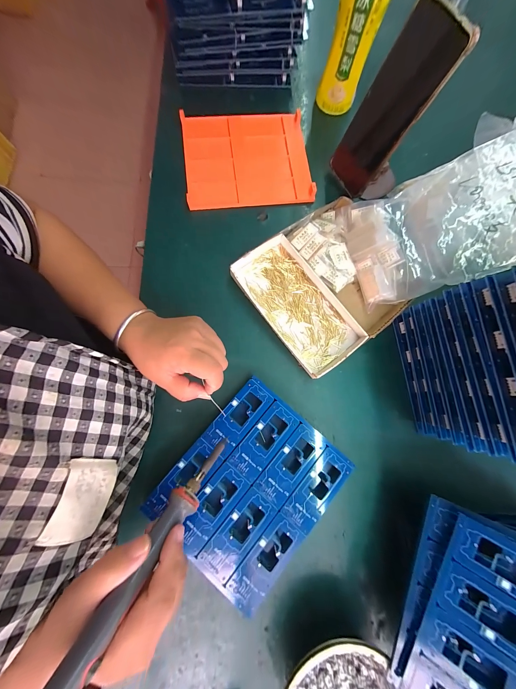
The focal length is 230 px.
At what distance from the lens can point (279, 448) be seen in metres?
0.277

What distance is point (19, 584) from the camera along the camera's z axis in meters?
0.158

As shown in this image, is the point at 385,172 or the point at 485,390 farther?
the point at 385,172

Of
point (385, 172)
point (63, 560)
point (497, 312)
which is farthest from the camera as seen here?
point (385, 172)

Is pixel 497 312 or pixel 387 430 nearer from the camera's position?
pixel 497 312

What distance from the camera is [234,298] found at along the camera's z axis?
0.332 m

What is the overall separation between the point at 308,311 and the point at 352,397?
13.2 cm

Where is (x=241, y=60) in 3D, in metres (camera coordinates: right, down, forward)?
(-0.026, -0.471, 0.382)

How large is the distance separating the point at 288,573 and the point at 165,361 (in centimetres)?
28.5

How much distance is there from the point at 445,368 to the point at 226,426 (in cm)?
26.0

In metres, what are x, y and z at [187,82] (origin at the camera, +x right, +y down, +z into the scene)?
(-0.122, -0.459, 0.406)

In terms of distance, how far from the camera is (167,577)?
0.166m

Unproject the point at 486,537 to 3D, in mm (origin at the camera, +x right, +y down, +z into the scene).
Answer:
(205, 173, 206)

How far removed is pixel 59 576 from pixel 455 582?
32.8cm

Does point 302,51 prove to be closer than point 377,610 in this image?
No

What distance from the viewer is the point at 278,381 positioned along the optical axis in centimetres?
31.1

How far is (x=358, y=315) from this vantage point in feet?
1.054

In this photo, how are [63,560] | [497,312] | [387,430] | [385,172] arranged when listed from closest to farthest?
[63,560] < [497,312] < [387,430] < [385,172]

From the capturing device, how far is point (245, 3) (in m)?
0.325

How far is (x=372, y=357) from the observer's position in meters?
0.316

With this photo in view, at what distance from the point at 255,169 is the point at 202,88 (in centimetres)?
21.1

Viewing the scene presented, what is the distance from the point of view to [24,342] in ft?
0.555

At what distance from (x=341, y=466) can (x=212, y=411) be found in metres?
0.170
